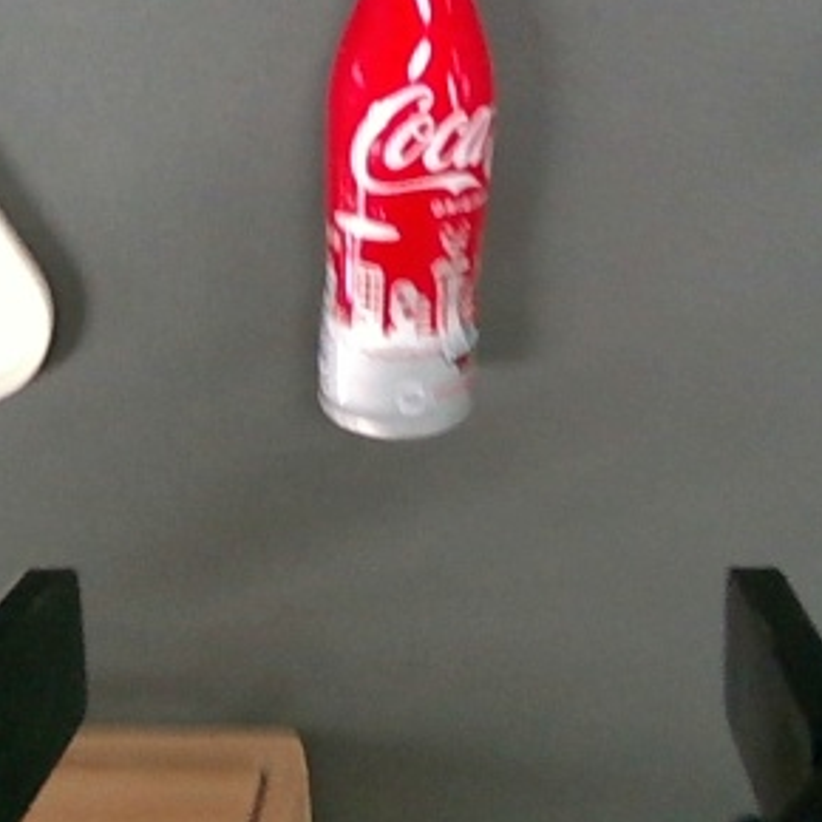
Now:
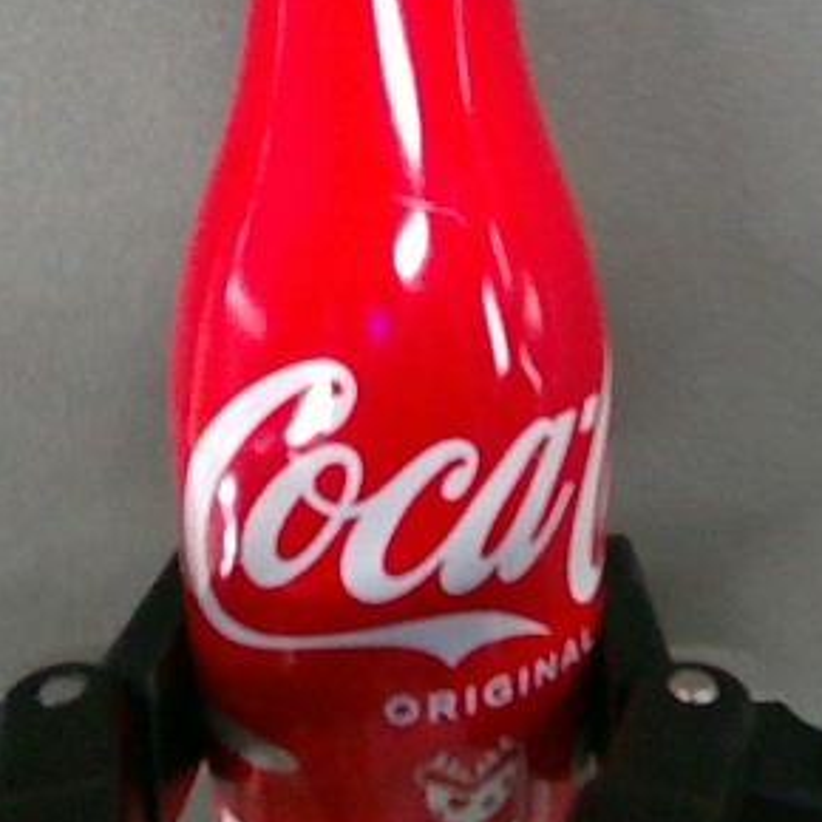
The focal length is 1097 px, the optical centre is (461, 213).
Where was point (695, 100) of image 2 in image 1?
[538, 2]
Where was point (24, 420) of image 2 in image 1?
[203, 134]
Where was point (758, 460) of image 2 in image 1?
[559, 180]
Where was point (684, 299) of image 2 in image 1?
[527, 98]
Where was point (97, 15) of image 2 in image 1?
out of view
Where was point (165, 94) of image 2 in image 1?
out of view
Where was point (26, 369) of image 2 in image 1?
[206, 108]
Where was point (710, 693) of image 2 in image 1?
on the gripper
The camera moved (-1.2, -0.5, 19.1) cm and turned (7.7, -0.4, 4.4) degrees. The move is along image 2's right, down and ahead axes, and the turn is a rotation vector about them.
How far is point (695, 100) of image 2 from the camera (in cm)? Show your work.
Match in image 1: (538, 2)
Lens distortion: small
Without the rotation = (538, 2) rotated by (-7.7, 0.4, -4.4) degrees = (534, 146)
Parallax in x = 534 − 695 = -161 px
Pixels from centre = 534 − 461 = 73 px
Depth = (focal length × move right − pixels from centre × move ahead) ÷ parallax = (1097 × (-1.2) − 73 × 19.1) ÷ (-161) = (-1316.4 − 1394.3) ÷ (-161) = -2710.7 ÷ (-161) = 16.8 cm
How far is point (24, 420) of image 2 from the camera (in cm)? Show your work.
Match in image 1: (203, 134)
Lens distortion: small
Without the rotation = (203, 134) rotated by (-7.7, 0.4, -4.4) degrees = (211, 301)
Parallax in x = 211 − 24 = 187 px
Pixels from centre = 211 − 461 = -250 px
Depth = (focal length × move right − pixels from centre × move ahead) ÷ parallax = (1097 × (-1.2) − (-250) × 19.1) ÷ 187 = (-1316.4 − (-4775)) ÷ 187 = 3458.6 ÷ 187 = 18.5 cm
